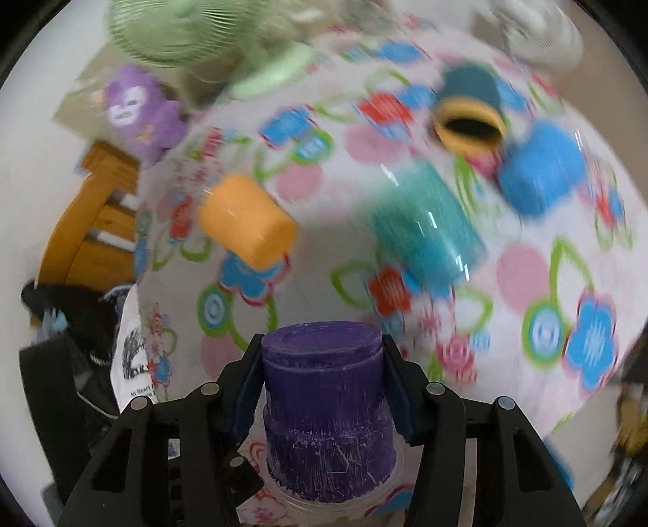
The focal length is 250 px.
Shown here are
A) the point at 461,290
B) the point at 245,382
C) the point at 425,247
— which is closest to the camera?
the point at 245,382

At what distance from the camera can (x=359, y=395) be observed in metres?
0.085

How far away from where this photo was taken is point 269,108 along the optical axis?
30.1cm

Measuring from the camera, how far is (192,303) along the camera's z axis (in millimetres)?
263

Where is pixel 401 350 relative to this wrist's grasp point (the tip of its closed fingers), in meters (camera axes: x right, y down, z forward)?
(0.060, 0.020, 0.050)

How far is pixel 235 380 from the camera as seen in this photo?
3.21 inches

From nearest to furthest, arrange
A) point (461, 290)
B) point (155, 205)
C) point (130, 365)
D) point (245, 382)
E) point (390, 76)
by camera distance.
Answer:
point (245, 382) → point (461, 290) → point (390, 76) → point (155, 205) → point (130, 365)

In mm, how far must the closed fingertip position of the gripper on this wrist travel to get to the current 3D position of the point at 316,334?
23

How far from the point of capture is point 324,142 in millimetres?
248

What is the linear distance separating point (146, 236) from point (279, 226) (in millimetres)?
295

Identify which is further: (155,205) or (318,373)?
(155,205)

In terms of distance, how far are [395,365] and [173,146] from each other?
518 mm

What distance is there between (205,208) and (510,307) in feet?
0.872

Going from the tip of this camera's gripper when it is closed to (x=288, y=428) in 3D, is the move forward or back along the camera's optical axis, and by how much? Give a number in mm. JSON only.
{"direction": "back", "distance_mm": 45}

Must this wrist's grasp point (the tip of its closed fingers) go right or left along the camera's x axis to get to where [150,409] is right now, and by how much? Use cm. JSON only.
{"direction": "left", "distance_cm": 6.0}

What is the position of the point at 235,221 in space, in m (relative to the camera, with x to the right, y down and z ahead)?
(-0.070, -0.045, 0.189)

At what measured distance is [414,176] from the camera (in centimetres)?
13.6

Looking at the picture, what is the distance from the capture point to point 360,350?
8.8 cm

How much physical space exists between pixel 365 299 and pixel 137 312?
56.5 cm

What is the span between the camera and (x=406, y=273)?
191 mm

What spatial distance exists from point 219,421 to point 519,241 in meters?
0.234

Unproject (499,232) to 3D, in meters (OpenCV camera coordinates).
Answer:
(0.149, -0.038, 0.169)

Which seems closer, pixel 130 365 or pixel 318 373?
pixel 318 373

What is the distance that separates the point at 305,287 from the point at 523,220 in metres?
0.208

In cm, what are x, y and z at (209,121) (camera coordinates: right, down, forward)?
(-20.6, -28.5, 35.6)

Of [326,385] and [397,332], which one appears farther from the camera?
[397,332]

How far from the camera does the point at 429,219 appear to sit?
134mm
